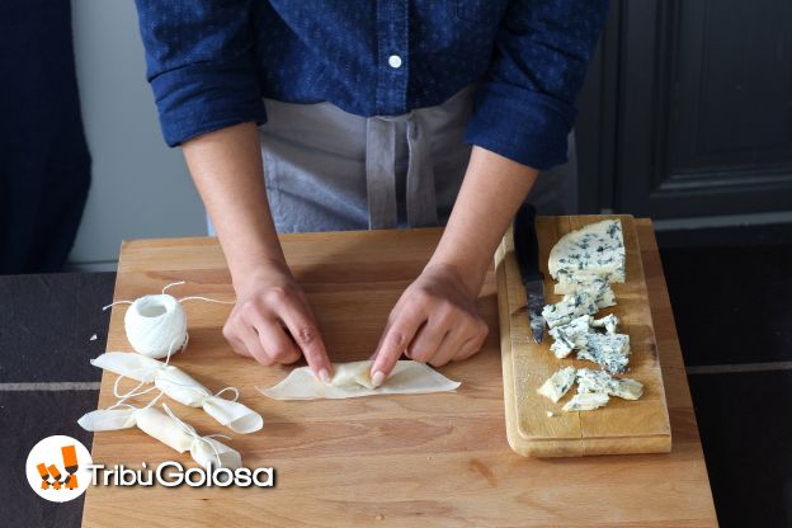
What depth would a depth sensor at the camera report for the ball of kitchen twine?
168 centimeters
Determine the distance from the ball of kitchen twine at (156, 325) to the knife at (529, 267).
40 centimeters
The knife is how far from the camera?
176 centimeters
distance camera the gray apron
190 centimeters
